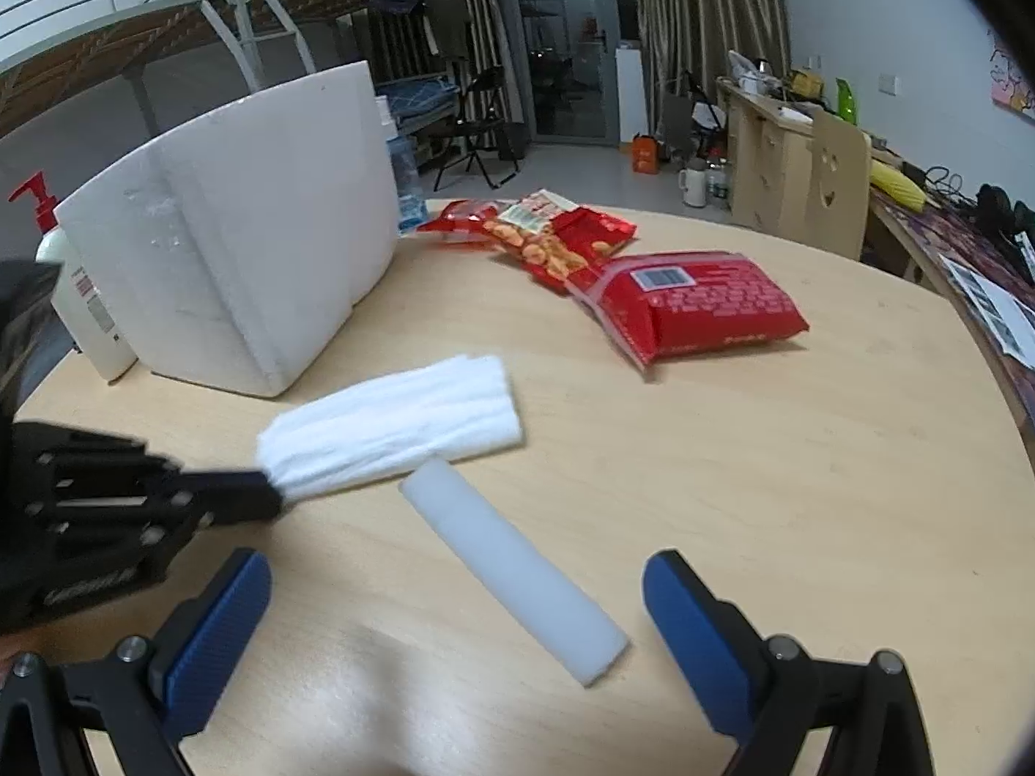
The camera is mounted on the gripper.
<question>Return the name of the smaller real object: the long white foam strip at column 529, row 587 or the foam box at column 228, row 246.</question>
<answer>The long white foam strip</answer>
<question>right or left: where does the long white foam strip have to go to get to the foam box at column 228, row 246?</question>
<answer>Left</answer>
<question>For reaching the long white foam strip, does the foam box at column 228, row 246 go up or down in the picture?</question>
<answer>Down</answer>
